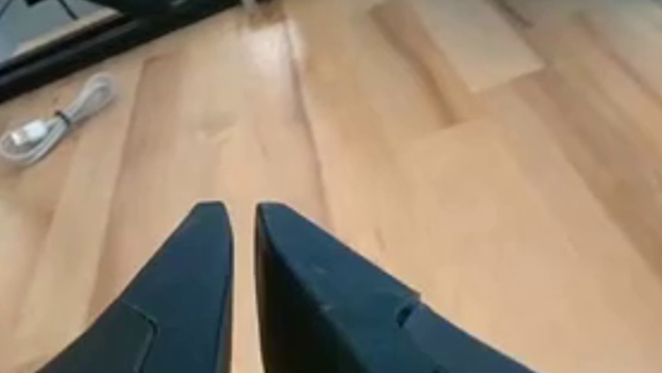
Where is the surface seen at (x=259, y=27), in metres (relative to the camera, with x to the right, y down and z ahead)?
(-0.061, -0.134, 0.649)

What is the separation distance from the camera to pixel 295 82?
21.42 inches

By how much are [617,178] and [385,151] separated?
0.12m

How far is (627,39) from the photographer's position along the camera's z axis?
1.462 ft

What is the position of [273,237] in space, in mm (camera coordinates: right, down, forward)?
(-7, 6, 95)

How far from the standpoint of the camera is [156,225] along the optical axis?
0.45 meters

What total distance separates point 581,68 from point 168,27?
0.41 m

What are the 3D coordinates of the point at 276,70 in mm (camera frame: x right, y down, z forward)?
(-41, -85, 567)

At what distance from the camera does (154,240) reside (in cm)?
44.2

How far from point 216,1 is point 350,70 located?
239 millimetres

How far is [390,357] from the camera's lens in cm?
6.9

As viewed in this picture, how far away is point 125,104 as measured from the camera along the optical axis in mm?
618

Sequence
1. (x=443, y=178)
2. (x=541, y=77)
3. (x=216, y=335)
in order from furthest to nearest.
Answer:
(x=541, y=77) → (x=443, y=178) → (x=216, y=335)

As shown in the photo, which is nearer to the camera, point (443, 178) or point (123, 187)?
point (443, 178)

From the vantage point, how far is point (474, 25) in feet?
1.70

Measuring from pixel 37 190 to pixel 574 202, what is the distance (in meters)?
0.37

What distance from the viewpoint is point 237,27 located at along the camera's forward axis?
66.7 centimetres

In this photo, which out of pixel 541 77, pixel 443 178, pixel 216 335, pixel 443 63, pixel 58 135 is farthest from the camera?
pixel 58 135

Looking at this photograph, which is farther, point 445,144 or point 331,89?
point 331,89

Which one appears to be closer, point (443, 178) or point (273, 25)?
point (443, 178)

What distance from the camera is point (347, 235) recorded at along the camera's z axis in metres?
0.39

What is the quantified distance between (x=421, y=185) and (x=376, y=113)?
0.08m
